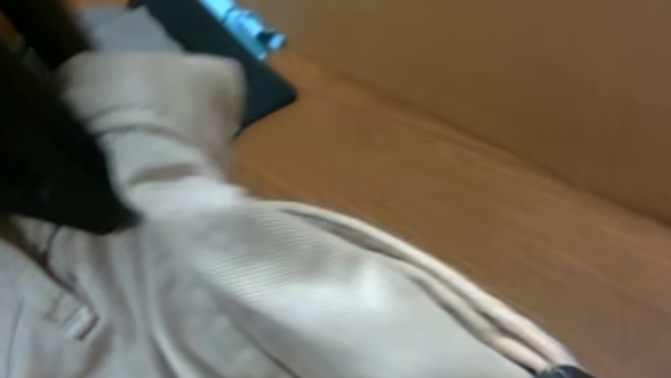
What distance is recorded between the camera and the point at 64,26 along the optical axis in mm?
108

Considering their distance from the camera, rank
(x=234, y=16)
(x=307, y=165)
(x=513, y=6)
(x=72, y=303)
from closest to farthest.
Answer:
(x=72, y=303) < (x=513, y=6) < (x=307, y=165) < (x=234, y=16)

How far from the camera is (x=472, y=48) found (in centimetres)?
57.0

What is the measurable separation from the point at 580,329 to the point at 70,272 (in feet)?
1.42

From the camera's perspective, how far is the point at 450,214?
0.57 metres

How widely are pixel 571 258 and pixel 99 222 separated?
472mm

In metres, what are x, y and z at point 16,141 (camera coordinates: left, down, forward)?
(0.054, -0.008, 0.103)

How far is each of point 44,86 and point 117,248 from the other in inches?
1.52

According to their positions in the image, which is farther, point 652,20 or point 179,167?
point 652,20

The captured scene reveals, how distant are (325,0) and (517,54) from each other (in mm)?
218

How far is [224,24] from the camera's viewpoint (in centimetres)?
75.5

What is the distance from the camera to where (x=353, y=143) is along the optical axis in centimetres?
64.1

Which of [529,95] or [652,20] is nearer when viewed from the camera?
[652,20]

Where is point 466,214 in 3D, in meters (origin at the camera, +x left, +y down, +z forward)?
(-0.110, 0.022, 0.569)

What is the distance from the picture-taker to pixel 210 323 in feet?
0.42

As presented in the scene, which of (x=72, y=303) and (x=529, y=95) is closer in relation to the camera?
(x=72, y=303)

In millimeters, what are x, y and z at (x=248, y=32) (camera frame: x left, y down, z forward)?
(104, -185, 748)

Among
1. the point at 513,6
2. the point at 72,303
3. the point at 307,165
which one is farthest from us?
the point at 307,165

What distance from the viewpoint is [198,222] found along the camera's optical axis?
0.378 feet

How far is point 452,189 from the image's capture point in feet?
1.94

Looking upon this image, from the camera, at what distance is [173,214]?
11.5 cm

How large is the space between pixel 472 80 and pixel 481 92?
0.046 ft

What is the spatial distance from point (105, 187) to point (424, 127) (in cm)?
55.4
